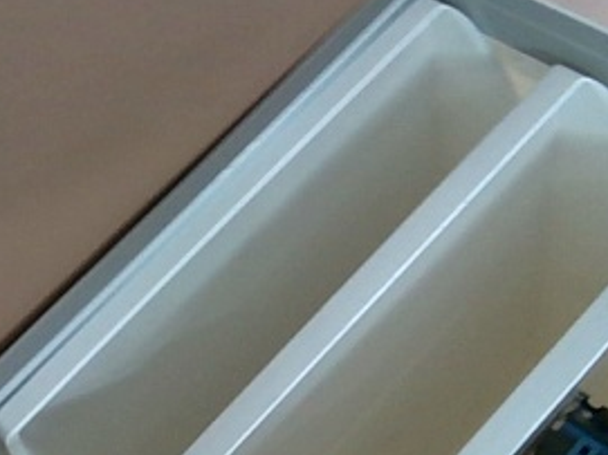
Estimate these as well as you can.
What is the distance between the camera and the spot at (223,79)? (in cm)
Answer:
Approx. 33.0 centimetres.
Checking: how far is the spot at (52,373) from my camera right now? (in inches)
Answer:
Approx. 12.4 inches.
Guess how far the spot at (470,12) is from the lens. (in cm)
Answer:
Approx. 37.3 centimetres.
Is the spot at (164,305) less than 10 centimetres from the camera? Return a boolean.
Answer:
False
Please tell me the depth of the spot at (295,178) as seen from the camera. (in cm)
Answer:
Approx. 35.0 centimetres.
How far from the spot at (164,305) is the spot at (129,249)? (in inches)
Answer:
Approx. 1.0 inches.
